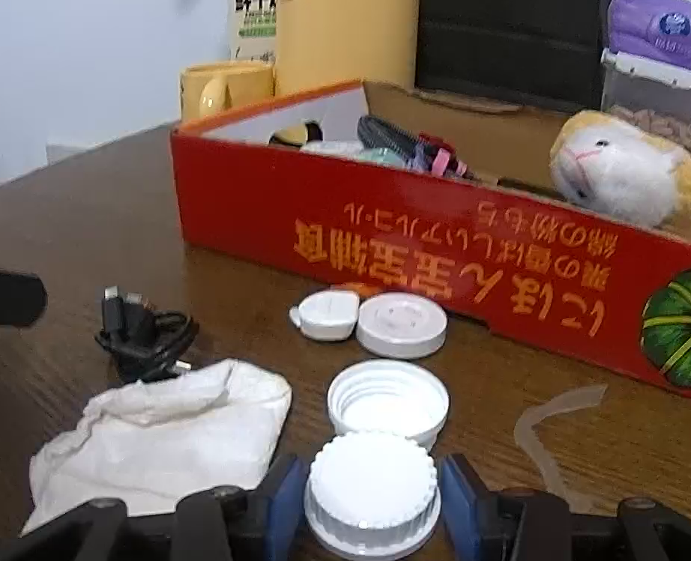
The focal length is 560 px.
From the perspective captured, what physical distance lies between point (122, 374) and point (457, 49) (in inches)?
19.35

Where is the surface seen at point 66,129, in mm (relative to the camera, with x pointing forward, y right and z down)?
(1170, -659, -370)

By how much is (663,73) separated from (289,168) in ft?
1.21

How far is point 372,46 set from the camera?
1.557ft

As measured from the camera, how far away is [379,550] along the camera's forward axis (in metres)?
0.13

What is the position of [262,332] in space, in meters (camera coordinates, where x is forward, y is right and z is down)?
(0.248, -0.037, 0.023)

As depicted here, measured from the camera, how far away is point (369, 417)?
0.18 meters

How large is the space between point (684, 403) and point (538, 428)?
75 mm

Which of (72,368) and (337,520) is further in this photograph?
(72,368)

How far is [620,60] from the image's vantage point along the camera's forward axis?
0.44 m

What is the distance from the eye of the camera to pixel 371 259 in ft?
0.86

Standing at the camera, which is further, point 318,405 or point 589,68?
point 589,68

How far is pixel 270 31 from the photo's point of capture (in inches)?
23.72

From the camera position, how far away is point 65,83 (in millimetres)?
1109

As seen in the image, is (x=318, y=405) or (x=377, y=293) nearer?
(x=318, y=405)

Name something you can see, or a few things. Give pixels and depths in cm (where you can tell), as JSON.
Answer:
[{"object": "clear plastic strip", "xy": [528, 429]}, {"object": "red cardboard box", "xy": [447, 260], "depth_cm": 24.2}, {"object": "plush toy", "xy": [626, 177], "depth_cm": 23.3}, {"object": "crumpled white cloth", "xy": [169, 440], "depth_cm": 17.5}, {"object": "coiled black cable", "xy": [143, 335]}, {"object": "white ribbed cap", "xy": [372, 492], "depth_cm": 12.8}]

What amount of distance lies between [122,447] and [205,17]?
0.85 metres

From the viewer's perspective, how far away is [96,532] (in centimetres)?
7.6
